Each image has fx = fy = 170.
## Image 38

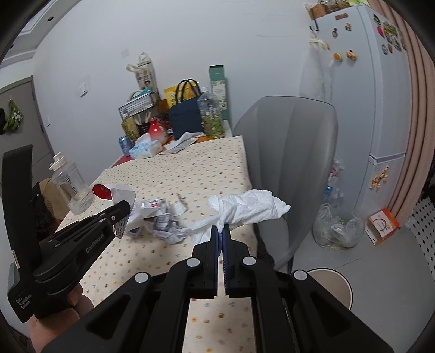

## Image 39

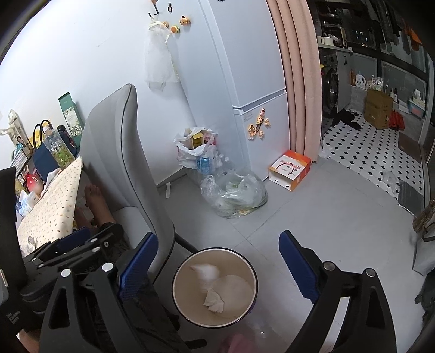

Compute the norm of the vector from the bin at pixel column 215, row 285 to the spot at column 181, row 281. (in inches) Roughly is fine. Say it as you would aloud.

eight inches

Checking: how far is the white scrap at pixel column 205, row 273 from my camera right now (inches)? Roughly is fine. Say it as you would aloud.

twenty-one inches

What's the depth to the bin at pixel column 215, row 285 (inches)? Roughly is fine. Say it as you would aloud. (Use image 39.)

twenty-three inches

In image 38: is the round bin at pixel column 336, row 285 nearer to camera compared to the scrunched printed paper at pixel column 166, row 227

no

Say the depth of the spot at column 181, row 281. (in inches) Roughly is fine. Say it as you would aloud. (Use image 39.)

eighteen inches

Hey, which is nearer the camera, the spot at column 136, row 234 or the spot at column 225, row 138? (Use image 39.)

the spot at column 136, row 234

